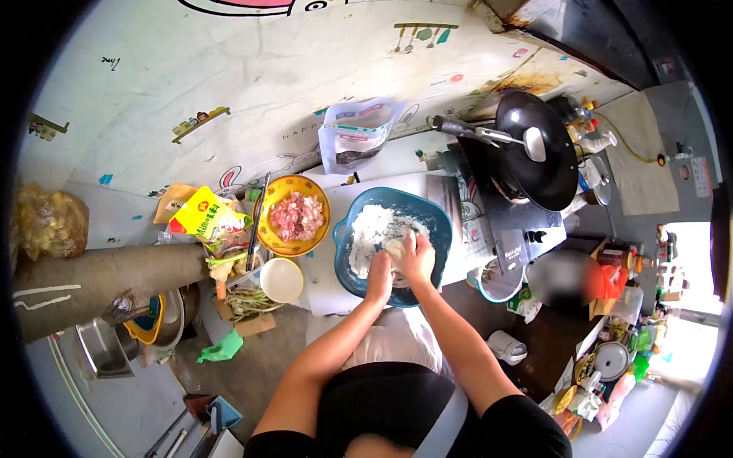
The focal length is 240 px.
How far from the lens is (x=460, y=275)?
631 millimetres

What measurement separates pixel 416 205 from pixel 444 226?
0.276 feet

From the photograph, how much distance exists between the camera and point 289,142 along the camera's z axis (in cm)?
41.7

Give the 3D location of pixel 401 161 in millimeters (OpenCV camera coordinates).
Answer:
(88, -223, 623)

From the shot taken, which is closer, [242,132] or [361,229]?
[242,132]

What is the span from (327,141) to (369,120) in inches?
4.52

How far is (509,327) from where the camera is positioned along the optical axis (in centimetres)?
134.5

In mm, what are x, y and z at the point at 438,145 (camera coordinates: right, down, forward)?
(199, -282, 631)

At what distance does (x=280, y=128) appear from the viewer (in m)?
0.347

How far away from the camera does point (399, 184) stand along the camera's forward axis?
23.51 inches

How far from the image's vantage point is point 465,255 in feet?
2.101

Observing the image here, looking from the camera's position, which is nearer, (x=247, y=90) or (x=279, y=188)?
(x=247, y=90)

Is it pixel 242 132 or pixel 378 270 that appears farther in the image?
pixel 378 270

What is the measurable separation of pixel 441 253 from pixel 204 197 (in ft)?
1.738

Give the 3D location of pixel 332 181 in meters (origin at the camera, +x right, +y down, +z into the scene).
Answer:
(-0.100, -0.160, 0.607)

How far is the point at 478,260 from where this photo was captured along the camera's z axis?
0.651 meters

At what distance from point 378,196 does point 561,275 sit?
3.903 feet

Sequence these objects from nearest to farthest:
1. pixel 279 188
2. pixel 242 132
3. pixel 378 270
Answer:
pixel 242 132
pixel 378 270
pixel 279 188

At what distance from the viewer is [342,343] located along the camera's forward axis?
1.217 feet

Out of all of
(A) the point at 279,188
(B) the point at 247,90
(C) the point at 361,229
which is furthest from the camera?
(C) the point at 361,229

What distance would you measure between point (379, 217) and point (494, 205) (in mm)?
325

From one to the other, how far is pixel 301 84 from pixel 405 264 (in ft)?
1.224

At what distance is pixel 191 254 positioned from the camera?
17.29 inches
